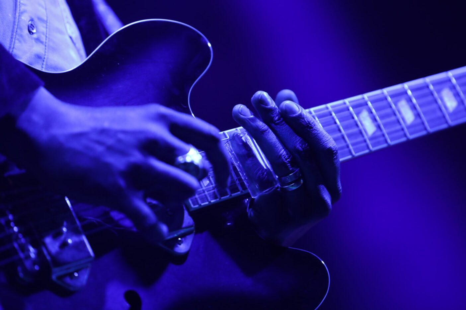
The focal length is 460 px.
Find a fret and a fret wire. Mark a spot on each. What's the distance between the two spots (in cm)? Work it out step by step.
Fret: at (333, 130), depth ≈ 39.6 cm
Fret wire: at (341, 130), depth ≈ 39.8 cm
Offset across the image ≈ 0.8 cm
Depth offset = 39.8 - 39.6 = 0.2 cm
Total distance = √(offset across the image² + depth offset²) = √(0.8² + 0.2²) = 0.8 cm
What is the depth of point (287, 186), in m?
0.358
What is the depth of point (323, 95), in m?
0.550
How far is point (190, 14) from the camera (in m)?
0.501
